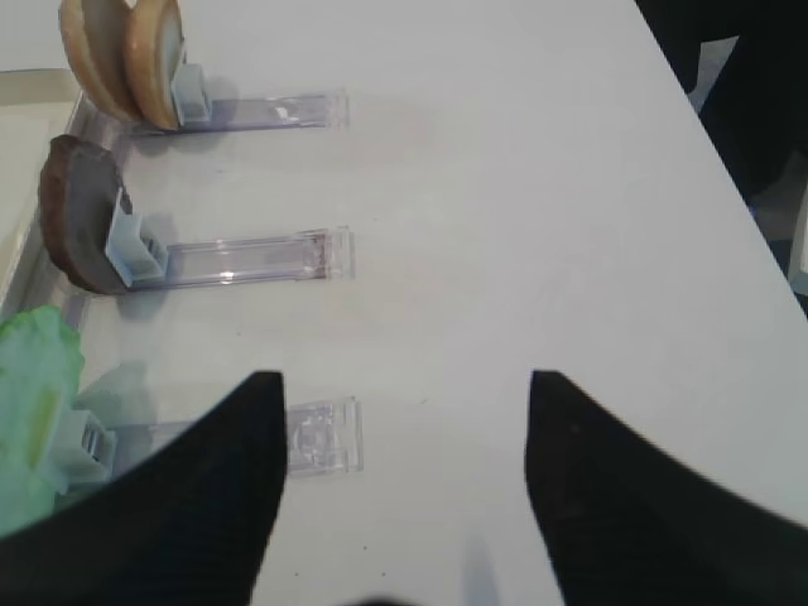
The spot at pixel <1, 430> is 0.07 metres above the table.
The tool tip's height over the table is 0.20 metres.
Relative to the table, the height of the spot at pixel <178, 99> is 0.03 metres.
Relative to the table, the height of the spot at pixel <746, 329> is 0.00 metres.
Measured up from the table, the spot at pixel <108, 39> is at 0.08 metres.
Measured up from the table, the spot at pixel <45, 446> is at 0.04 metres.
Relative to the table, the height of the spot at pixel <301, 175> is 0.00 metres.
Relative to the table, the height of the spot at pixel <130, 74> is 0.06 metres.
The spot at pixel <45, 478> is 0.03 metres above the table.
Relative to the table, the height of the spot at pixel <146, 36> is 0.08 metres.
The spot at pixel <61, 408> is 0.04 metres above the table.
